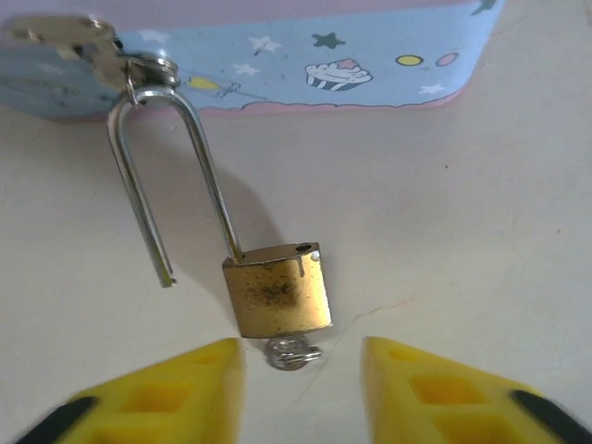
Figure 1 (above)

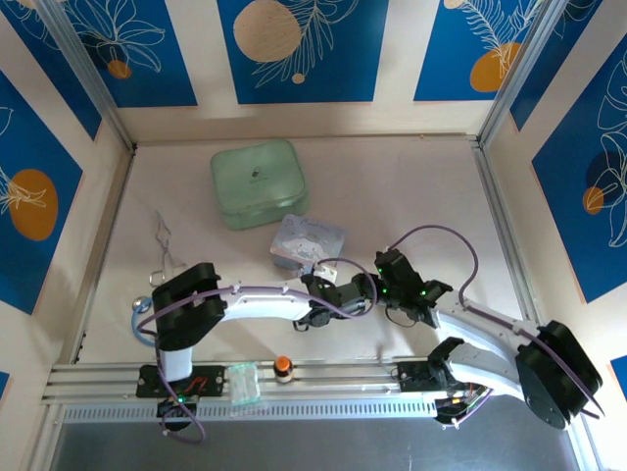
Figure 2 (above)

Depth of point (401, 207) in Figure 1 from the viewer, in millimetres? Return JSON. {"value_mm": 117}
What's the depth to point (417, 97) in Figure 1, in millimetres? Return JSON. {"value_mm": 109}
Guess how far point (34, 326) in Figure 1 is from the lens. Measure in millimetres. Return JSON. {"value_mm": 157}
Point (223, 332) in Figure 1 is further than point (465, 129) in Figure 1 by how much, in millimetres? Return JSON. {"value_mm": 21}
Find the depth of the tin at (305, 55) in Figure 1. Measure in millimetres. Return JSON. {"value_mm": 86}
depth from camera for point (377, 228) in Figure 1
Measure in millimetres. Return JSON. {"value_mm": 119}
